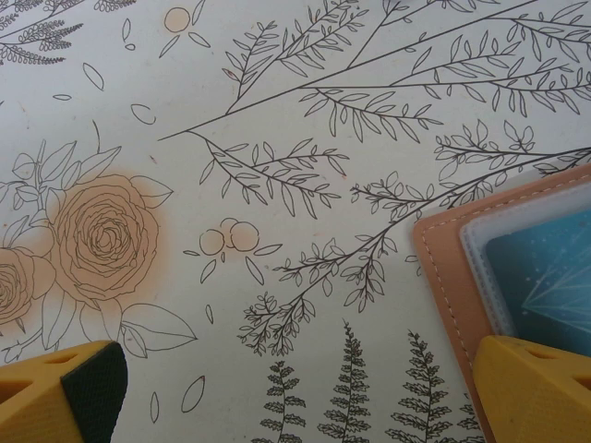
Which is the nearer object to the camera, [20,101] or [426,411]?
[426,411]

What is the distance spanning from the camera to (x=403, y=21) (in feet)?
0.358

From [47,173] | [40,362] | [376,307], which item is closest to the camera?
[40,362]

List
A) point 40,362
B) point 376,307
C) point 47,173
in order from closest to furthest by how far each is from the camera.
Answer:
1. point 40,362
2. point 376,307
3. point 47,173

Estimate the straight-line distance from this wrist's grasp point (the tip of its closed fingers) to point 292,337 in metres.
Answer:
0.013

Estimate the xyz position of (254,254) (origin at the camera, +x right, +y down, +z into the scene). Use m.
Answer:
(-0.011, 0.010, 0.110)

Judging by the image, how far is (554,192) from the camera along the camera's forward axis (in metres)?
0.094

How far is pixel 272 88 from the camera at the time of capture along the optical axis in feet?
0.375

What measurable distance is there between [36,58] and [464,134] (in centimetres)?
14.9

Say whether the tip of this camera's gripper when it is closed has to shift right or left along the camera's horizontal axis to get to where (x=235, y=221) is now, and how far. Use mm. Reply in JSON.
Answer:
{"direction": "left", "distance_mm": 19}

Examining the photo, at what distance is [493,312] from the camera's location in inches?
3.73

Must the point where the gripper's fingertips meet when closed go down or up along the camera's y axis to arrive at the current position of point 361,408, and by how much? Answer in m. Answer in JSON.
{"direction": "down", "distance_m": 0.017}

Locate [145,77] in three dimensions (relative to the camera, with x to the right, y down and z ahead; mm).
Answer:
(-50, -49, 122)

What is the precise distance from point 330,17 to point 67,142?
0.321 ft

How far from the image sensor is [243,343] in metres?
0.108

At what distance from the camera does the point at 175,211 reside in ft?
0.381

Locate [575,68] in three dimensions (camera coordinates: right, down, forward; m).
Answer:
(0.079, -0.042, 0.100)

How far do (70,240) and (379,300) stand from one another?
10.3 cm

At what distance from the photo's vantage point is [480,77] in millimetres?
104

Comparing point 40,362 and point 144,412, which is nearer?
point 40,362

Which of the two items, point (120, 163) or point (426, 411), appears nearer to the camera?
point (426, 411)

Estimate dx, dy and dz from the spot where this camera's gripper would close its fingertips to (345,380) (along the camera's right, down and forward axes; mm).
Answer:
(13, 10, 9)

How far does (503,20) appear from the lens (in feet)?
0.342

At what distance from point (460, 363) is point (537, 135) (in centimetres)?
6.6

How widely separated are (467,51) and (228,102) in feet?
0.241

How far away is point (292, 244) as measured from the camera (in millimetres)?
109

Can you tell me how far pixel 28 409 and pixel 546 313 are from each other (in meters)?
0.114
